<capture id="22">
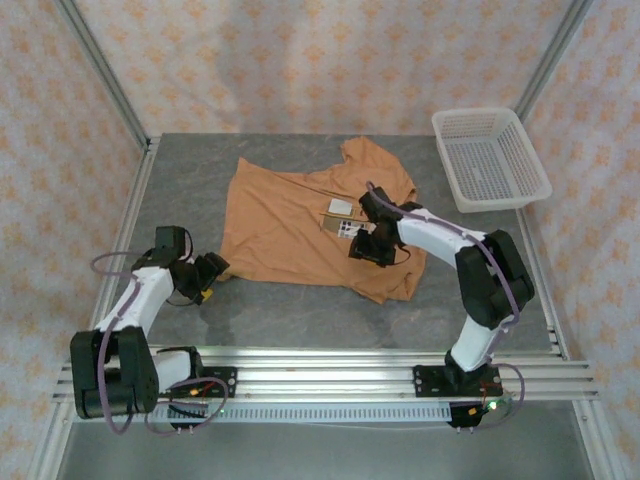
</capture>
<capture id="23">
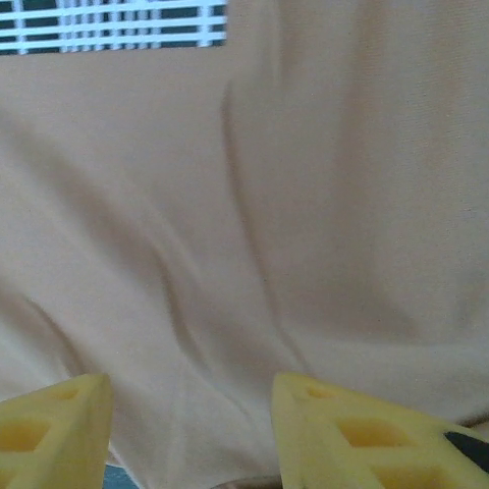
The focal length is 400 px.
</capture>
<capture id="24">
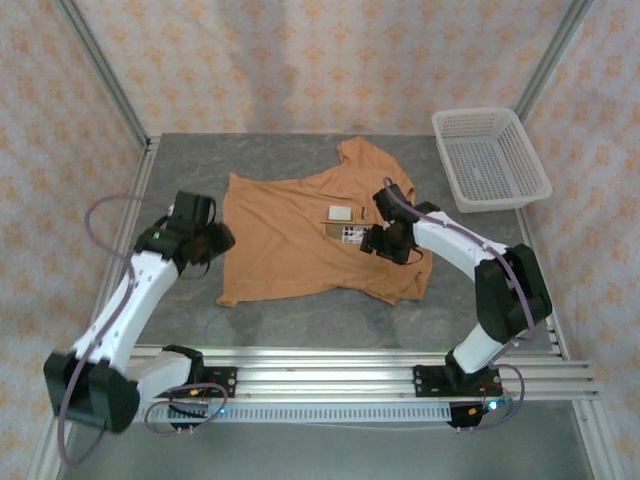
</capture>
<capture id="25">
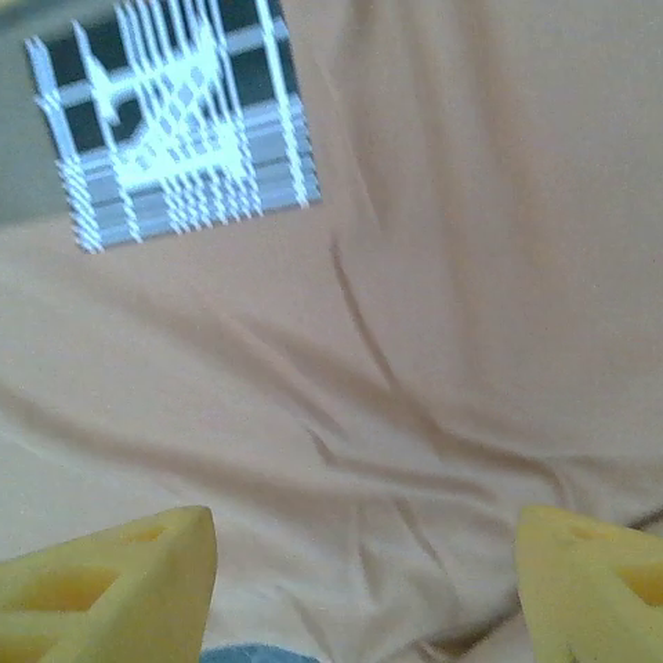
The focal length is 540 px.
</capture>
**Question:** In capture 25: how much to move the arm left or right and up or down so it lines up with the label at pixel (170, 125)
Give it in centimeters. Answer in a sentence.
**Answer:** Before approaching the label at pixel (170, 125), the arm must first move 5.0 centimeters left and 5.9 centimeters up.

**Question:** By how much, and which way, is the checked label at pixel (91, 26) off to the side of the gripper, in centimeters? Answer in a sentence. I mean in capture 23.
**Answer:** In the left-right direction, the checked label at pixel (91, 26) is displaced from the claw by 2.6 centimeters left.

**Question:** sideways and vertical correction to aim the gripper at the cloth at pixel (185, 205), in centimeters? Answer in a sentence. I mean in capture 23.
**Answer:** To point right at the cloth at pixel (185, 205), I need to shift 0.1 centimeters left and 3.3 centimeters up.

